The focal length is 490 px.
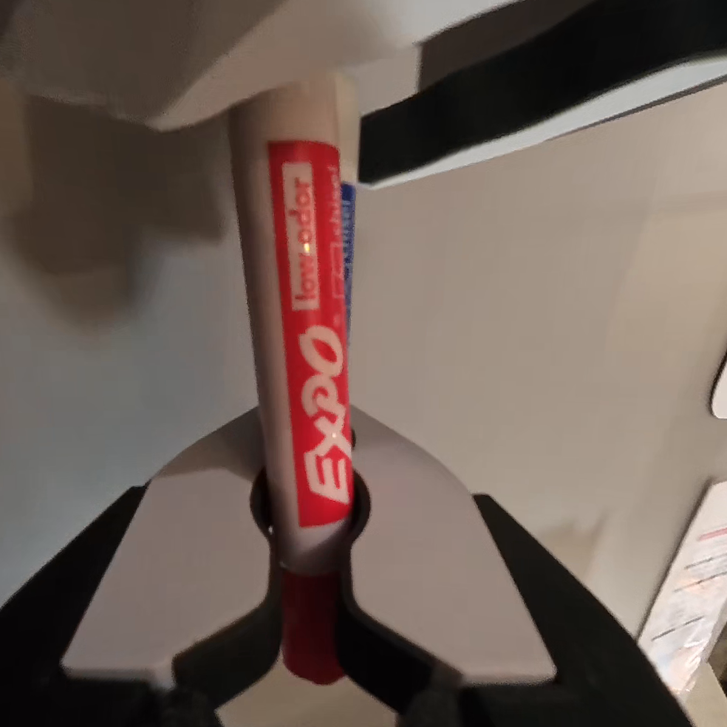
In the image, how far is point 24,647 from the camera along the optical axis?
0.185 ft

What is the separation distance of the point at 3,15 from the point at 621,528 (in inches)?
17.02

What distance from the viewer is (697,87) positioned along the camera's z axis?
11.2 centimetres

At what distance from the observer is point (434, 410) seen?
0.237 meters

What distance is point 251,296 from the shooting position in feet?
0.283

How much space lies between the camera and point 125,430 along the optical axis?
156mm

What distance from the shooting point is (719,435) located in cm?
42.6

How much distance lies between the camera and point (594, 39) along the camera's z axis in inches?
3.98

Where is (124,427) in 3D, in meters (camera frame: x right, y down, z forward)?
(-0.081, 0.023, 0.155)

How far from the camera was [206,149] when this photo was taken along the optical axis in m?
0.155

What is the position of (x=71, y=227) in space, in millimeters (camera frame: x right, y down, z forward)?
(-84, -37, 138)

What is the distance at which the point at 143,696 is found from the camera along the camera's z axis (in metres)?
0.053

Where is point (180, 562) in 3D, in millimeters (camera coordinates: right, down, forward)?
(-30, 33, 72)
